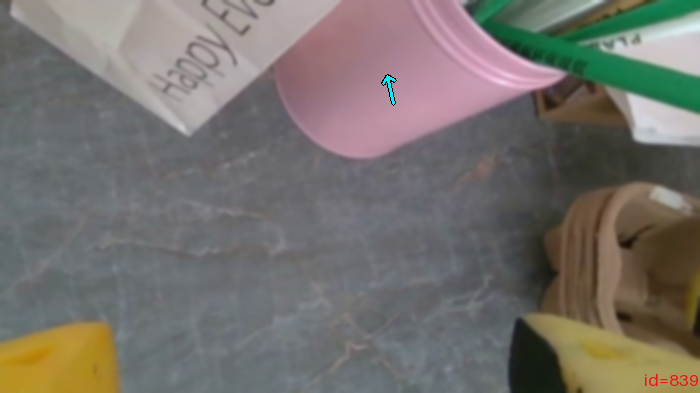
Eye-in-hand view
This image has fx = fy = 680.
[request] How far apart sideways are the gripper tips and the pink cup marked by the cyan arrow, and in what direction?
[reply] 3.6 centimeters to the right.
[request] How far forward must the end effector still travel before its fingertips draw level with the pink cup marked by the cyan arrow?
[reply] 22.1 centimeters.
